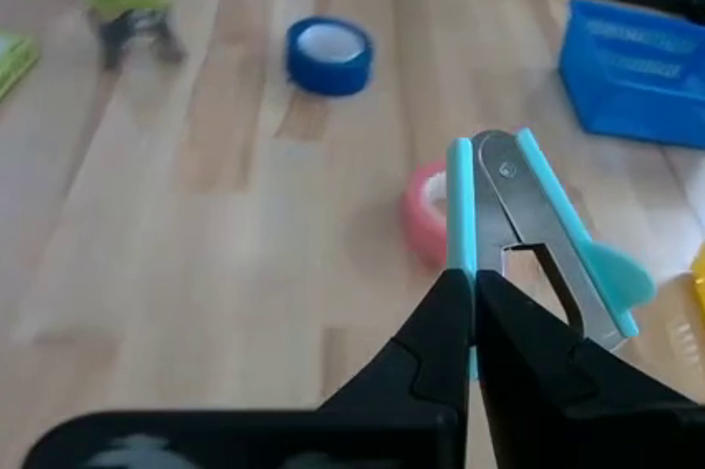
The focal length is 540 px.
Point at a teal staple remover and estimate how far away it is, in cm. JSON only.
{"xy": [511, 212], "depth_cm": 12.7}
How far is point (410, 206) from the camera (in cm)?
30.5
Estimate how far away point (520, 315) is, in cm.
8.3
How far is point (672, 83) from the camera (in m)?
0.499
